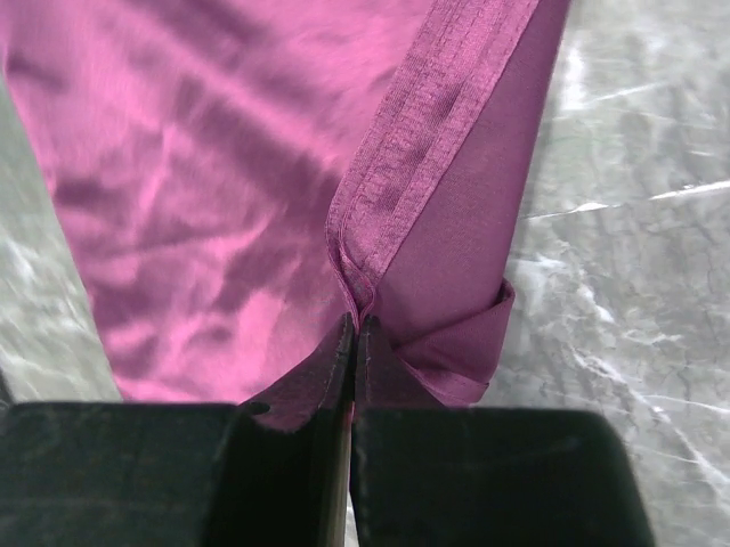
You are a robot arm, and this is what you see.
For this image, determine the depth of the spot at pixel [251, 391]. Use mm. Estimated at 208 millimeters.
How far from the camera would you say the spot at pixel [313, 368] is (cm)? Somewhere near 9.7 centimeters.
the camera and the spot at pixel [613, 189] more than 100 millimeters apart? Yes.
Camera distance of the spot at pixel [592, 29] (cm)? Roughly 14.1 centimeters from the viewpoint.
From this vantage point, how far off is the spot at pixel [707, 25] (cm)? The camera is 13.4 centimeters from the spot at pixel [707, 25].
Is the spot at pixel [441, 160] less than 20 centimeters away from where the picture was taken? Yes.
